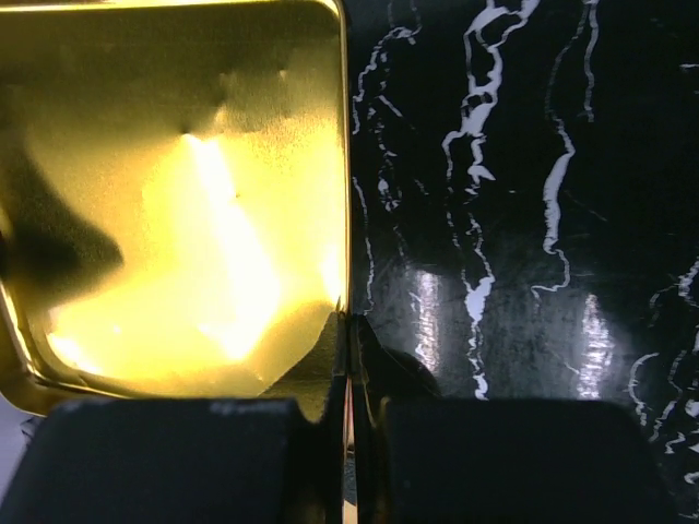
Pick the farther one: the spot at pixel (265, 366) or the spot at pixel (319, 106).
the spot at pixel (265, 366)
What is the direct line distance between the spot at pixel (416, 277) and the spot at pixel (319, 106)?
14.9 cm
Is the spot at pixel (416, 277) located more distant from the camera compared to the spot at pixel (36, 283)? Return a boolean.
true
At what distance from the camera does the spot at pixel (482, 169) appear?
22.0 cm
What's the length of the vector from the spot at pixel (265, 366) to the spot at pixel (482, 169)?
14.4 cm
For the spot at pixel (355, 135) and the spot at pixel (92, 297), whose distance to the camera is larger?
the spot at pixel (355, 135)
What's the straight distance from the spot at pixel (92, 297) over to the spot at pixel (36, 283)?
3.9 cm
